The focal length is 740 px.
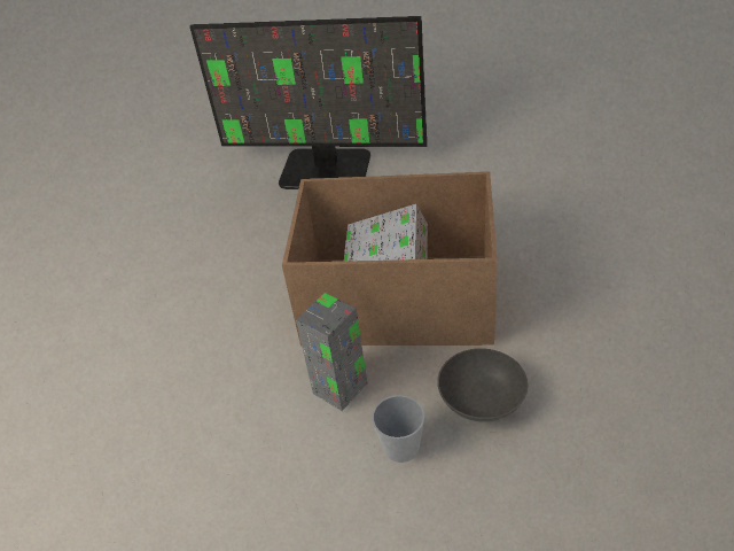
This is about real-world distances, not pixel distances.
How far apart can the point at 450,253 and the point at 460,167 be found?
0.337 meters

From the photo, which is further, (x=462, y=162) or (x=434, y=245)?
(x=462, y=162)

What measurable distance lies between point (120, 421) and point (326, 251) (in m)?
0.561

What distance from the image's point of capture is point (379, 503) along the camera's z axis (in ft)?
3.980

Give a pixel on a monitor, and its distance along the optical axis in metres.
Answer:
(317, 88), 1.742 metres

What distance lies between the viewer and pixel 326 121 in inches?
70.87

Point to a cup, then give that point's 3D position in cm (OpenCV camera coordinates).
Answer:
(399, 424), at (5.7, 25.9, 129.2)

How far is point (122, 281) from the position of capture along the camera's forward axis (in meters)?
1.669

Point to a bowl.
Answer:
[482,385]

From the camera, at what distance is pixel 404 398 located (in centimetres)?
125.5

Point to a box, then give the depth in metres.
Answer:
(333, 350), 1.244 metres

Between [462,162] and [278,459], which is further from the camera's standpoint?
[462,162]

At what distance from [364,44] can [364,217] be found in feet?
1.312

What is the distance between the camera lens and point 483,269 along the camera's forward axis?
4.263 ft

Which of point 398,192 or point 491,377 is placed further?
point 398,192

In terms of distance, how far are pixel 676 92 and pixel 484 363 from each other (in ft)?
3.585

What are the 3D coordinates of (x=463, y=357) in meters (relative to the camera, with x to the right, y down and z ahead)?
(0.178, 0.151, 1.371)

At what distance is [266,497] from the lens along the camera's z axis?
4.062 feet

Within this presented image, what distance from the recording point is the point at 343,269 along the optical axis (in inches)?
52.08

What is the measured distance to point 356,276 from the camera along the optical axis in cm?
133.2

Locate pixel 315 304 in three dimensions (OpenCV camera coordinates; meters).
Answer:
(-0.088, 0.050, 1.268)
